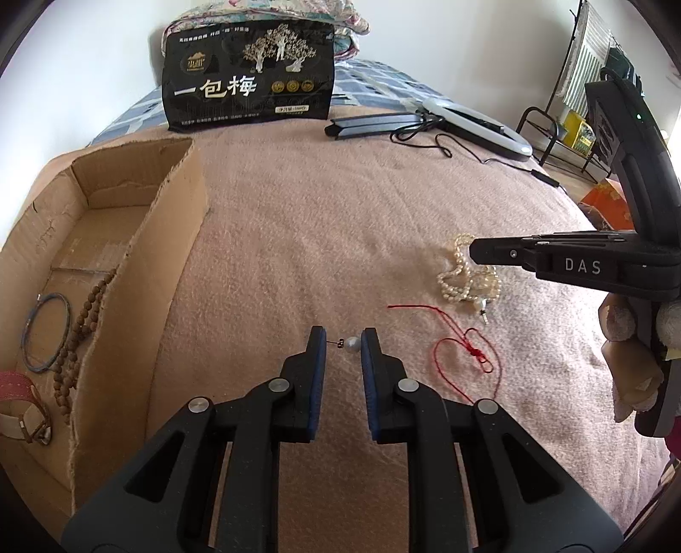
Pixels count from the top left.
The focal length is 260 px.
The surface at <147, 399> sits 0.096 metres from the camera.
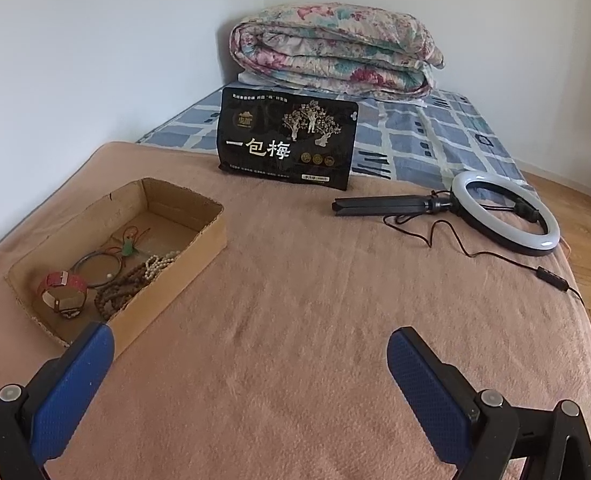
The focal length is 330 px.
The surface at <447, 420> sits 0.073 metres from the camera.
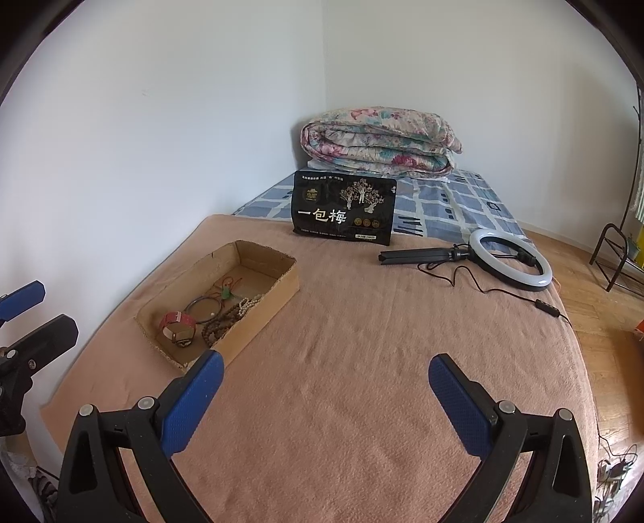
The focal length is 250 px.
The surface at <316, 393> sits 0.293 metres from the camera.
